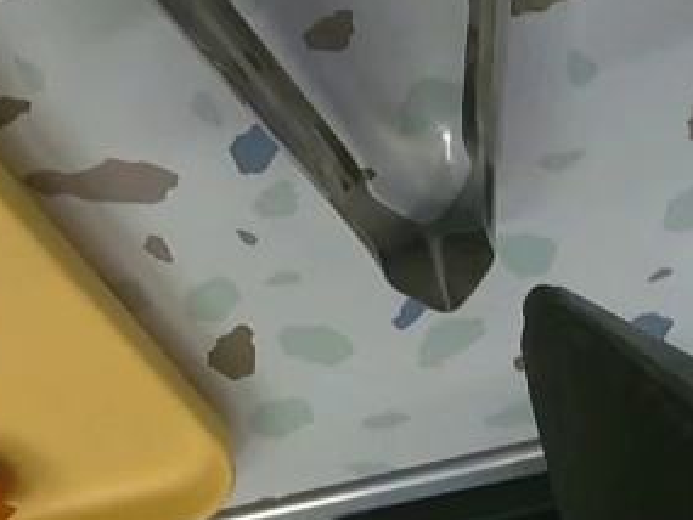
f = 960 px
Query: How far apart are point x=13, y=268 and point x=538, y=275 in real space, point to point (inches)?
Result: 5 inches.
Query: Need depth of point x=538, y=275 from the camera.
A: 9 inches B: 6 inches
Result: A
Query: Give the depth of point x=601, y=397 relative to the camera.
A: 2 inches B: 5 inches
Result: B
Query: What depth does the camera see point x=32, y=139 at?
A: 11 inches B: 7 inches
Result: B
Query: Depth comparison between point x=336, y=460 and point x=463, y=117: which is farther?
A: point x=463, y=117 B: point x=336, y=460
Result: B
